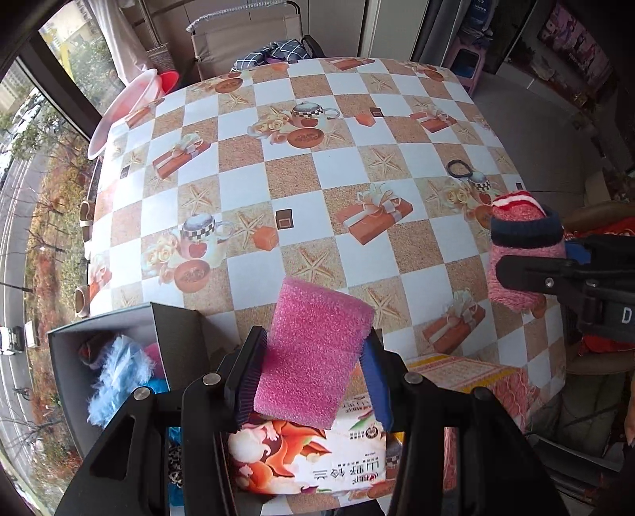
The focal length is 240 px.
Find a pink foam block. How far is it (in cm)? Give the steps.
Position in the image: (314, 353)
Opposite edges: (267, 343), (353, 367)
Apparent span = sqrt((353 - 267)^2 + (367 - 343)^2) = 89 px
Actual span ≈ 4.0 cm
Depth = focal length * actual span / apparent span = 240 * 4.0 / 89 = 10.8 cm
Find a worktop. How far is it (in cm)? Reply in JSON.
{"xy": [318, 167], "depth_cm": 30.4}
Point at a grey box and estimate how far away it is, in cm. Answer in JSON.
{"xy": [119, 345], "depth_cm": 20.5}
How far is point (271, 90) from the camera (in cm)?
33.1
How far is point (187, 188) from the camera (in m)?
0.297
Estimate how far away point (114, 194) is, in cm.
29.6
